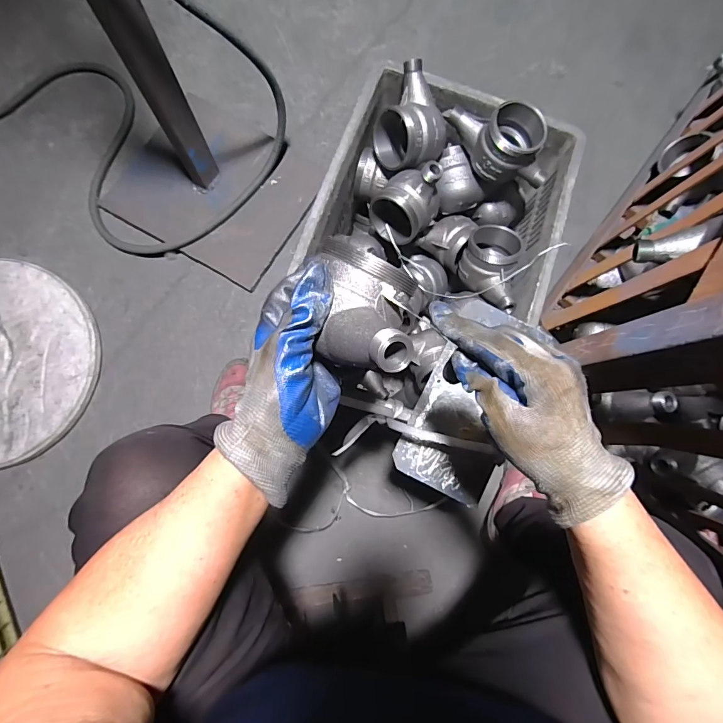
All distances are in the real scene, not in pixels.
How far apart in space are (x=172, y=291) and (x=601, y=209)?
886 millimetres

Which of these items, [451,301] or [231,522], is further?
[451,301]

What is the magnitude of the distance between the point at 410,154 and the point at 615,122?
63.5 cm

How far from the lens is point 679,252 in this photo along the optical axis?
411 millimetres

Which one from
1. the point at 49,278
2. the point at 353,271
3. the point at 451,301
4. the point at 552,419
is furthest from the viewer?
the point at 49,278

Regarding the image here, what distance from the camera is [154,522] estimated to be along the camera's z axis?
0.845ft

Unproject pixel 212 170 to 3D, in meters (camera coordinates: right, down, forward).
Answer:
(-0.288, -0.367, 0.751)

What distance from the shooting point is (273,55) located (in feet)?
2.71

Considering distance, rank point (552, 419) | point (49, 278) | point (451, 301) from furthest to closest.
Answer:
1. point (49, 278)
2. point (451, 301)
3. point (552, 419)

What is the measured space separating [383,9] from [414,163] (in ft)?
1.91

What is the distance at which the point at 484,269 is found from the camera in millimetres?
563

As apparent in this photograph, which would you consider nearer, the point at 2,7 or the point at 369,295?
the point at 369,295

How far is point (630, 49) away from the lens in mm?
861

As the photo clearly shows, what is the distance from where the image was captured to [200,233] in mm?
758

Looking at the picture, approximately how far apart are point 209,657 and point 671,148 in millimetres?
923

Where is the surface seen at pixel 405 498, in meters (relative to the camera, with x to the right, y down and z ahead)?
(0.082, 0.254, 0.724)

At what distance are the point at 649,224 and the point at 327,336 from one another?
2.317ft

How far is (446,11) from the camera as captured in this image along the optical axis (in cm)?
86.7

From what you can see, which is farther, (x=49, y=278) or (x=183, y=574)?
(x=49, y=278)

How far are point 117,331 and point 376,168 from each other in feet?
1.83

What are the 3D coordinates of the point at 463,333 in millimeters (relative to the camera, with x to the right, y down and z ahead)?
(70, -19, 267)

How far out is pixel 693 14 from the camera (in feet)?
2.88

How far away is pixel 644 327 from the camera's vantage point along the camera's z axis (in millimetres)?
354
